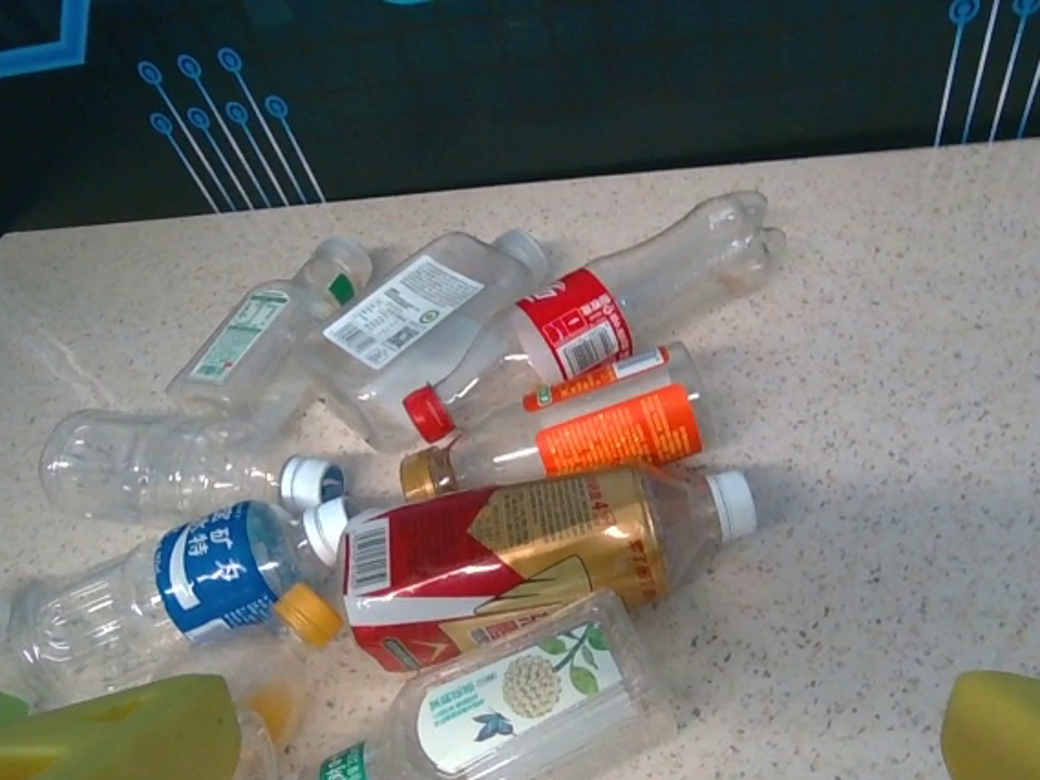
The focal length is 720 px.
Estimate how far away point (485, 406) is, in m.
0.393
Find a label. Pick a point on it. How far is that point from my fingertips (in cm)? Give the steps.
Where the fingertips would meet: at (587, 711), depth ≈ 9.3 cm
Label: at (410, 305), depth ≈ 43.2 cm
Forward = object depth - fingertip depth = 43.2 - 9.3 = 33.9 cm
Right of the fingertips ≈ -10.2 cm
Down from the fingertips ≈ -11.9 cm
Total distance = √(forward² + right² + down²) = √(33.9² + (-10.2)² + (-11.9)²) = 37.3 cm
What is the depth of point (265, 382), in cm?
42.7
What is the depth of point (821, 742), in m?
0.287
